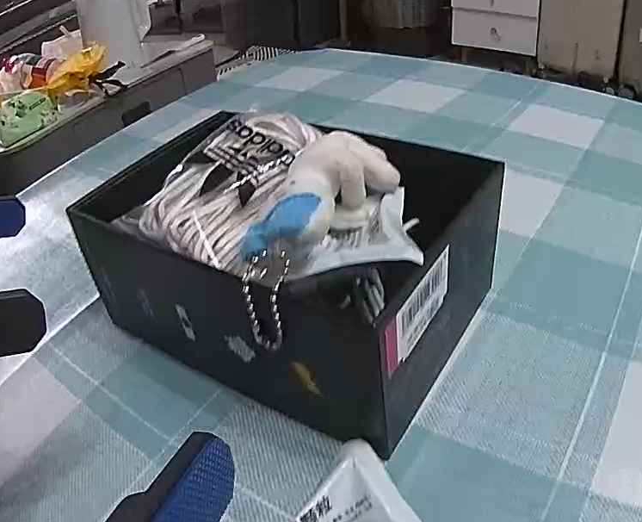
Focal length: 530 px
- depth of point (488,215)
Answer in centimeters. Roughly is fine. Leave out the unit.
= 22
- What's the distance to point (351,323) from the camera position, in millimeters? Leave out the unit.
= 156
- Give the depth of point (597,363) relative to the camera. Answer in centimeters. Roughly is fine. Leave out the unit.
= 22
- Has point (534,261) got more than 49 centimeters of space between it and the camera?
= no
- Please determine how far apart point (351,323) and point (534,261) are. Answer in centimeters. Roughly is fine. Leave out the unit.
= 17
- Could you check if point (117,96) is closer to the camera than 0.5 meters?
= no
